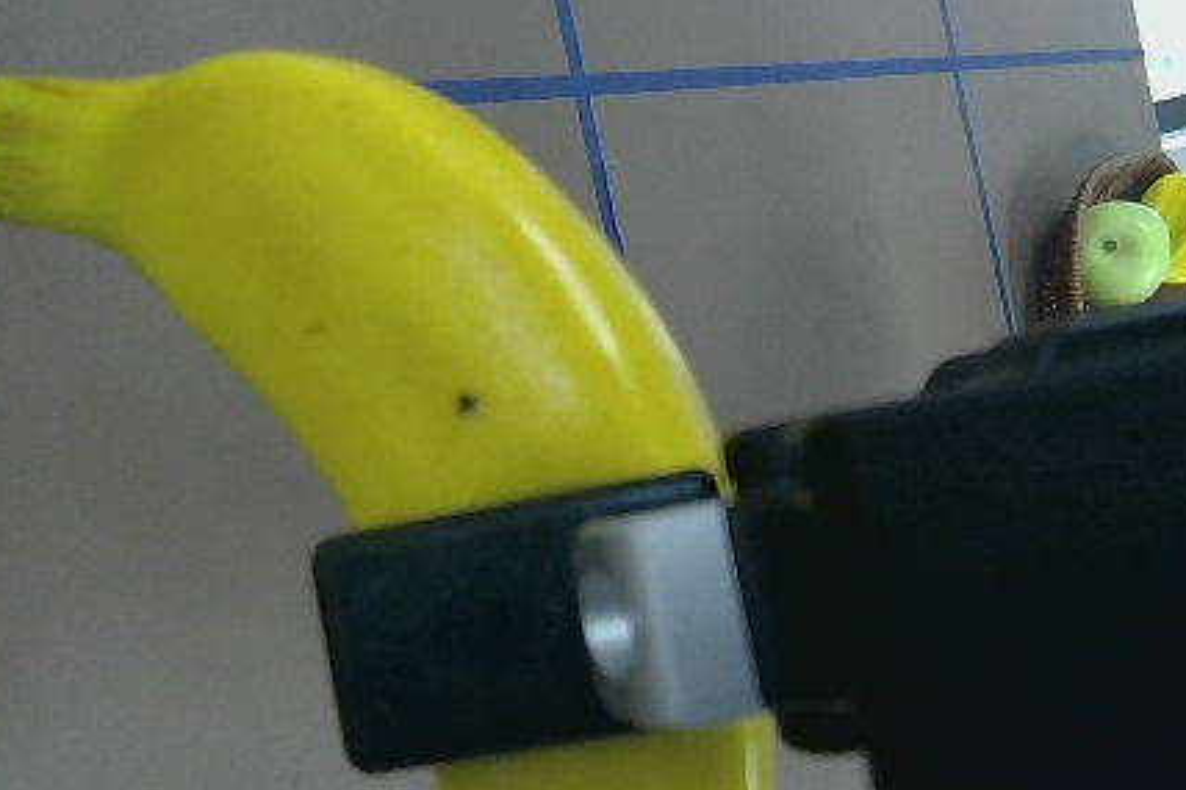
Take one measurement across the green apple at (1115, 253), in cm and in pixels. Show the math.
Actual size ≈ 6.1 cm
Edges: (1082, 253), (1170, 253)
Size in the image = 1170 − 1082 = 88 px
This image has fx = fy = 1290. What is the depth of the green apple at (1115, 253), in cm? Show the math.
Depth = focal length × actual size / size in the image = 1290 × 6.1 / 88 = 89.4 cm
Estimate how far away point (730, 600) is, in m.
0.092
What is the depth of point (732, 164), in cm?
66.0
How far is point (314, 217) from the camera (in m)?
0.128
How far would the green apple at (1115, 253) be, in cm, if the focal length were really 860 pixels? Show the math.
Depth = focal length × actual size / size in the image = 860 × 6.1 / 88 = 59.6 cm
